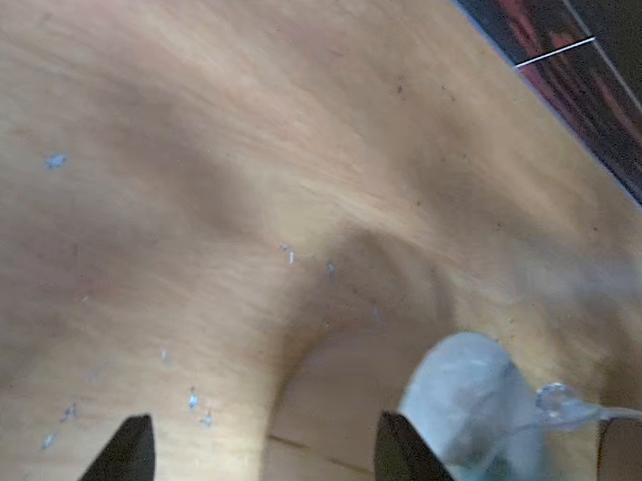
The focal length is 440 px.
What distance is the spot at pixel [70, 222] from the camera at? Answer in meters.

0.115 meters.

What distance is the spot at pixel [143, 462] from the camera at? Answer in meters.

0.089 meters.

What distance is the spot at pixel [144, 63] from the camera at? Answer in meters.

0.135 meters.

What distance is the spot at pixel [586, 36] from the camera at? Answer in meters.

0.343 meters.

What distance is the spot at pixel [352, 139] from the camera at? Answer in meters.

0.207 meters.

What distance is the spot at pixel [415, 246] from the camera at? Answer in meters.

0.231 meters.

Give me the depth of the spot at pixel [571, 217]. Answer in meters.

0.390 meters.

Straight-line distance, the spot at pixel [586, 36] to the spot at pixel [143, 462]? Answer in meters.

0.389 meters.

